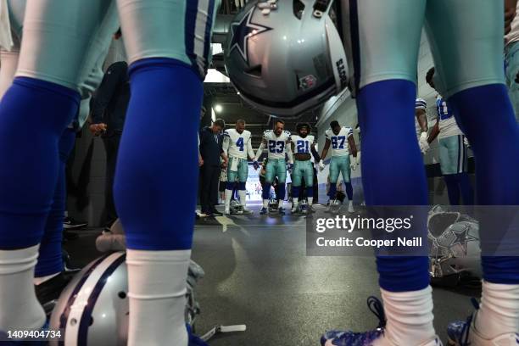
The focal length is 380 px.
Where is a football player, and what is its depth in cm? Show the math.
Pixel: (451, 152)
Edge pixels: (431, 69), (465, 204)
Size in pixels = √((465 − 431)² + (204 − 69)²) = 139 px
True size ≈ 165.7 cm
Distance from the camera = focal length × true size ÷ size in pixels = 380 × 165.7 ÷ 139 = 453.0 cm
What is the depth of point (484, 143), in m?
1.46
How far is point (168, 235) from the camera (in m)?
1.16
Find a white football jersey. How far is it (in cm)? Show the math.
Pixel: (446, 119)
Edge pixels: (438, 96), (450, 136)
Size in pixels = √((450 − 438)² + (136 − 96)²) = 42 px
True size ≈ 50.2 cm
Distance from the camera = focal length × true size ÷ size in pixels = 380 × 50.2 ÷ 42 = 454.2 cm
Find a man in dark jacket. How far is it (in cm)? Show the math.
Pixel: (110, 124)
Edge pixels: (107, 226), (114, 63)
Size in pixels = √((114 − 107)² + (226 − 63)²) = 163 px
True size ≈ 159.5 cm
Distance from the camera = focal length × true size ÷ size in pixels = 380 × 159.5 ÷ 163 = 371.8 cm
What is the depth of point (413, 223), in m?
1.31
